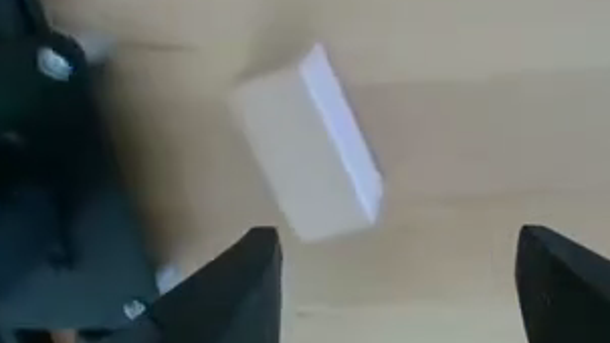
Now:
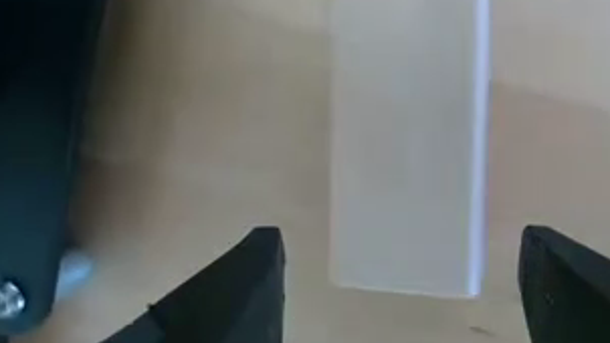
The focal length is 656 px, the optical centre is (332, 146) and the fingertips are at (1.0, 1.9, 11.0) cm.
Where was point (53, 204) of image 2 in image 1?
[136, 250]
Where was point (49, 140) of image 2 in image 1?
[117, 222]
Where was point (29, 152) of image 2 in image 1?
[109, 233]
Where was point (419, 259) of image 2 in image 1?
[335, 215]
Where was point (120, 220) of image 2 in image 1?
[179, 240]
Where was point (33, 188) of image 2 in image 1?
[121, 250]
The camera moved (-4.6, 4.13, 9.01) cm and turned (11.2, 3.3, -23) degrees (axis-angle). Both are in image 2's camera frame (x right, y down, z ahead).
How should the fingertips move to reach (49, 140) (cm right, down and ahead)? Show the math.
In image 1: (117, 222)
Lens distortion: small
With the camera's turn undone = (117, 222) rotated by (-11.2, -3.3, 23) degrees = (29, 252)
Disparity in y = 252 − 140 = 112 px
Pixels from centre = 252 − 146 = 106 px
Depth = (focal length × move down − pixels from centre × move ahead) ÷ disparity = (656 × 4.13 − 106 × 9.01) ÷ 112 = (2709.28 − 955.06) ÷ 112 = 1754.22 ÷ 112 = 15.7 cm
Right of the camera = (x − centre x) × depth ÷ focal length = (49 − 332) × 15.7 ÷ 656 = -6.8 cm
Down from the camera = (y − centre y) × depth ÷ focal length = (140 − 146) × 15.7 ÷ 656 = -0.1 cm
From the fingertips = (right, down, depth) − fingertips = (-6.8, -0.1, 15.7) − (1.0, 1.9, 11.0) = (-7.8, -2.0, 4.7) cm
Between the fingers? no
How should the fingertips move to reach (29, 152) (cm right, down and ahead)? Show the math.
In image 1: (109, 233)
Lens distortion: small
With the camera's turn undone = (109, 233) rotated by (-11.2, -3.3, 23) degrees = (15, 259)
Disparity in y = 259 − 152 = 107 px
Pixels from centre = 259 − 146 = 113 px
Depth = (focal length × move down − pixels from centre × move ahead) ÷ disparity = (656 × 4.13 − 113 × 9.01) ÷ 107 = (2709.28 − 1018.13) ÷ 107 = 1691.15 ÷ 107 = 15.8 cm
Right of the camera = (x − centre x) × depth ÷ focal length = (29 − 332) × 15.8 ÷ 656 = -7.3 cm
Down from the camera = (y − centre y) × depth ÷ focal length = (152 − 146) × 15.8 ÷ 656 = 0.1 cm
From the fingertips = (right, down, depth) − fingertips = (-7.3, 0.1, 15.8) − (1.0, 1.9, 11.0) = (-8.3, -1.8, 4.8) cm
Between the fingers? no
